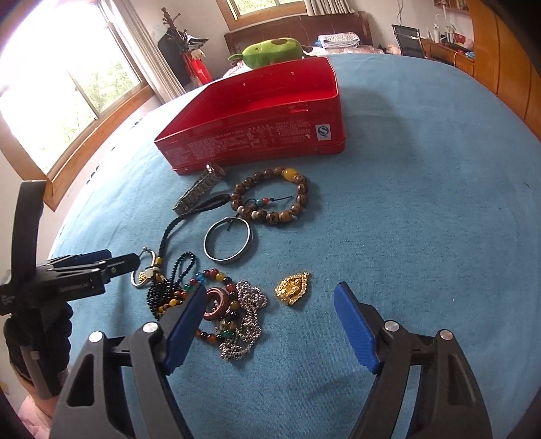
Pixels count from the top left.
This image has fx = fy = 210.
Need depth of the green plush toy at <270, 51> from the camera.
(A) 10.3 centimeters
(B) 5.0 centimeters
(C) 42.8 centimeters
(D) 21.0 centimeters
(C) 42.8 centimeters
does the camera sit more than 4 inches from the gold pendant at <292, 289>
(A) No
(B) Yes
(B) Yes
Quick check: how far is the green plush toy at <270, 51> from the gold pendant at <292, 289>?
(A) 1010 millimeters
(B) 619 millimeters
(B) 619 millimeters
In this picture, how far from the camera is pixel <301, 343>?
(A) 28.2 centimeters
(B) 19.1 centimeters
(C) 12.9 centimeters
(C) 12.9 centimeters
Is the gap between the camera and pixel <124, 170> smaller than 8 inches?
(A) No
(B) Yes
(A) No
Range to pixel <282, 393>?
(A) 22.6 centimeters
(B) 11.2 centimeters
(B) 11.2 centimeters
